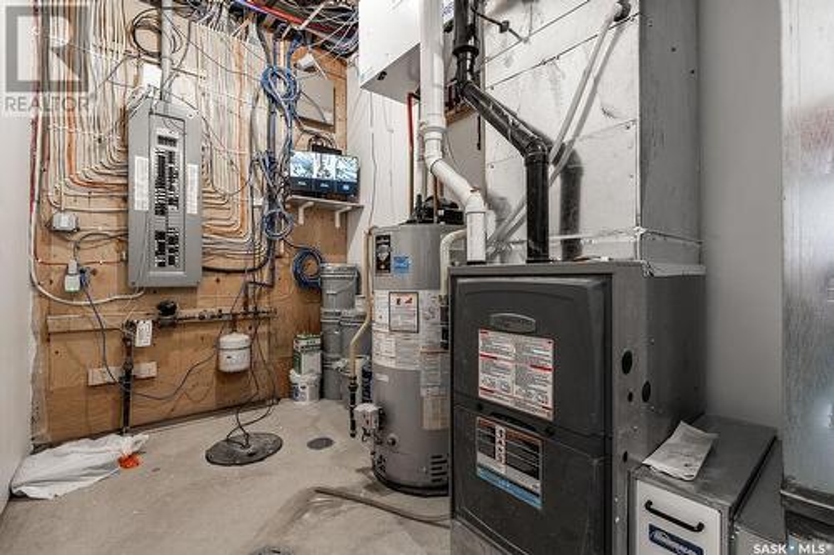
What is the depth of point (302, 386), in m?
3.295
